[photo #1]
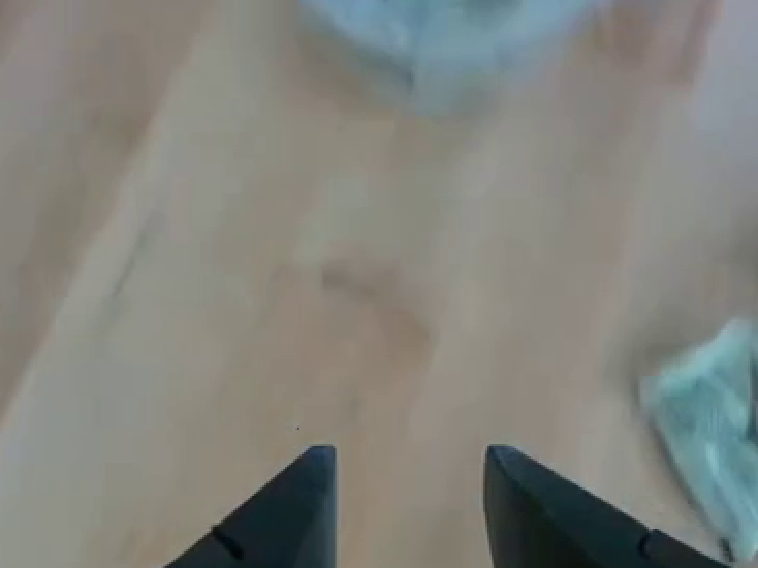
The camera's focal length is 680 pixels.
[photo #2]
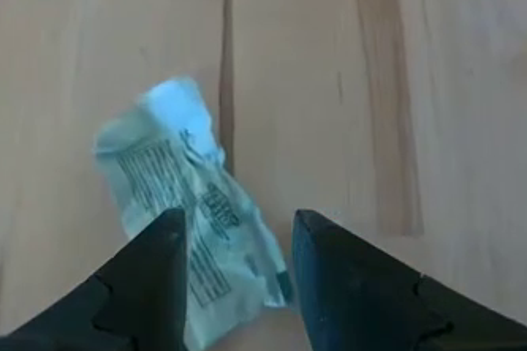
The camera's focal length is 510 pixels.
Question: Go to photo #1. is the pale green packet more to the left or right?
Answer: right

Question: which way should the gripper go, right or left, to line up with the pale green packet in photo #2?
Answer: left

